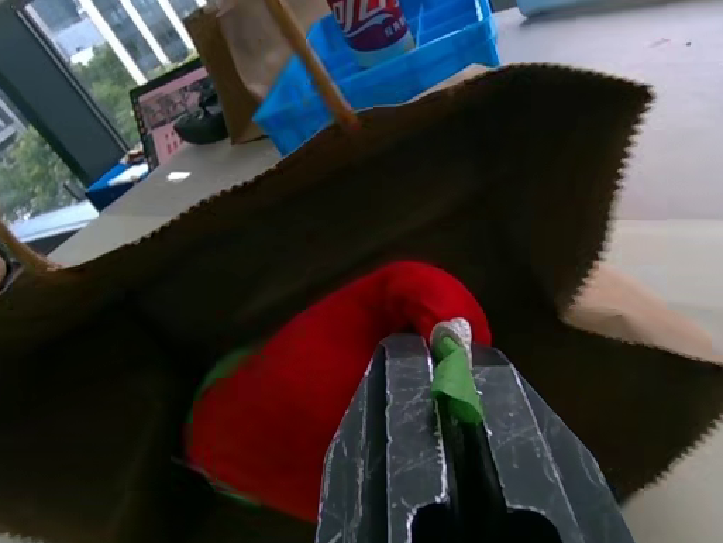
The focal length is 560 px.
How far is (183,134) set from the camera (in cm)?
74.1

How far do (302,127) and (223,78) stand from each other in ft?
0.703

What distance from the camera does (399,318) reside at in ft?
0.352

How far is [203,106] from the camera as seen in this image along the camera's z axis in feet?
2.348

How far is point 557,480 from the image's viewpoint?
0.196 ft

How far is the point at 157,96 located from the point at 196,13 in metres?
0.386

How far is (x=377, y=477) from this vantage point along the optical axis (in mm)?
62

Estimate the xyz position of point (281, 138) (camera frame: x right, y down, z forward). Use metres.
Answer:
(-0.064, -0.106, 0.450)

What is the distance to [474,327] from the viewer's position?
9.7cm

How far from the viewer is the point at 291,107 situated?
16.92 inches

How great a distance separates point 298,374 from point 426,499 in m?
0.065

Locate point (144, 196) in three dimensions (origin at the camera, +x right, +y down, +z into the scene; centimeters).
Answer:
(-26.2, -9.0, 68.8)

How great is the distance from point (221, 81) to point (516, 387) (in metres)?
0.603

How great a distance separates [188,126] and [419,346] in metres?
0.708

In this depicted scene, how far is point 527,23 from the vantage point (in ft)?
1.789

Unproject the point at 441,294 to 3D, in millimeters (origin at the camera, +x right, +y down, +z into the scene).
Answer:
(15, 4, 103)

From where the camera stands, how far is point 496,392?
2.81 inches
